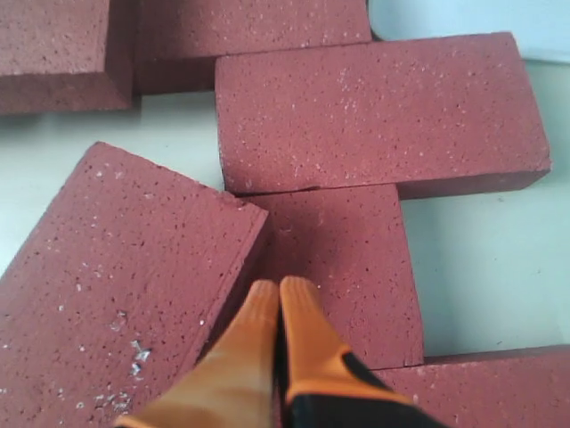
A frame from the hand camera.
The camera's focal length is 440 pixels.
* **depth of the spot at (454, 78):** 33 centimetres
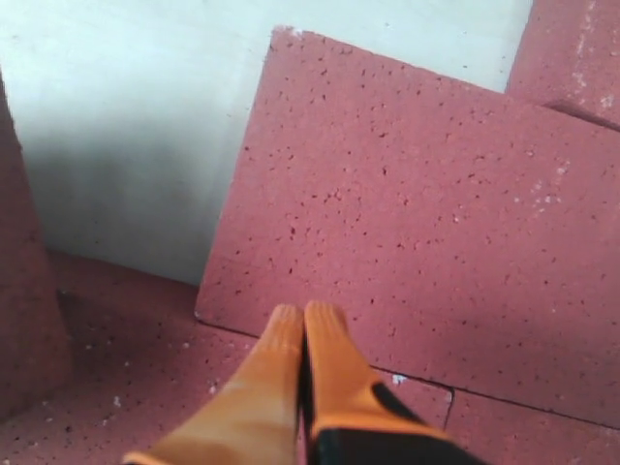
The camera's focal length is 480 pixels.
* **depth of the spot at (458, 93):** 18 centimetres
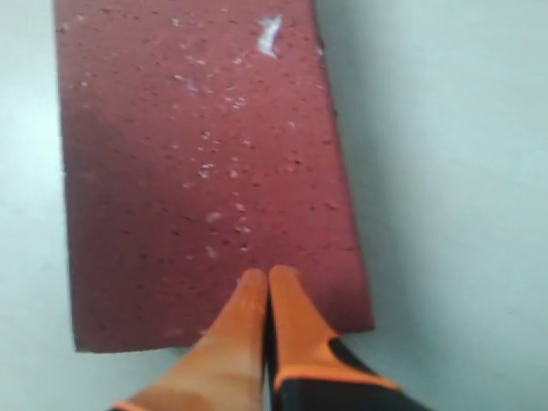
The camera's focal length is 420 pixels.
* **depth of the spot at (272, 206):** 16 centimetres
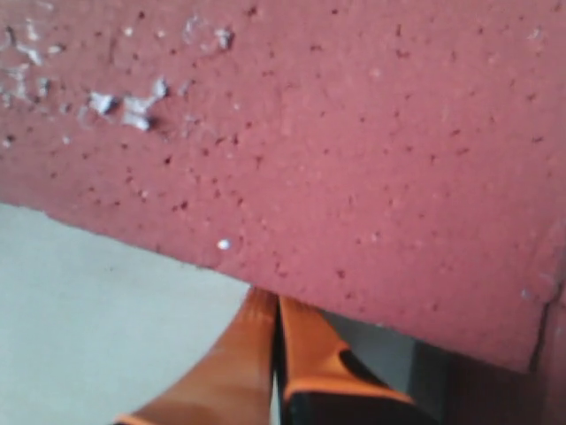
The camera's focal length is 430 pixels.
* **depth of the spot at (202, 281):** 15 centimetres
